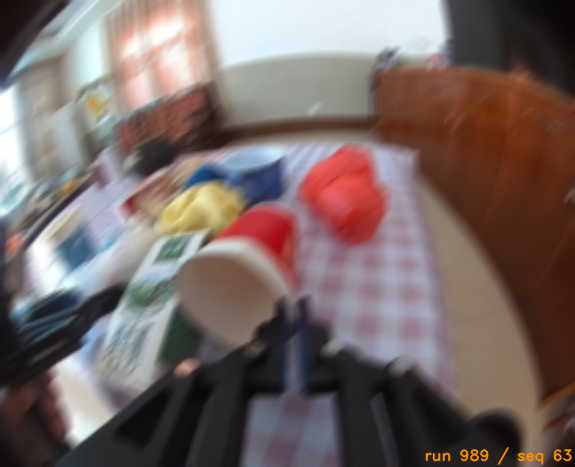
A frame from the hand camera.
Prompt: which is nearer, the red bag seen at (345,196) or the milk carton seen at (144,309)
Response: The milk carton

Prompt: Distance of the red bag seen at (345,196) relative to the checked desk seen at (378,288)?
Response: About 3.0 inches

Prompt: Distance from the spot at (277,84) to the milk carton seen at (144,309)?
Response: About 103.5 inches

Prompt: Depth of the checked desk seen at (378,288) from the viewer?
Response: About 5.8 inches

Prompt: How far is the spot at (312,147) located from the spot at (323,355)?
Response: About 16.8 inches

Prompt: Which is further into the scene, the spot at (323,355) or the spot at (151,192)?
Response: The spot at (151,192)

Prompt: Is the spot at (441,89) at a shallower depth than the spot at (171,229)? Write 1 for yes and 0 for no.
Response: 0

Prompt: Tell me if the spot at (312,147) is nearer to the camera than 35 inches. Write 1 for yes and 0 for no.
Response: 1

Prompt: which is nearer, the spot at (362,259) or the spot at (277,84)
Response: The spot at (362,259)

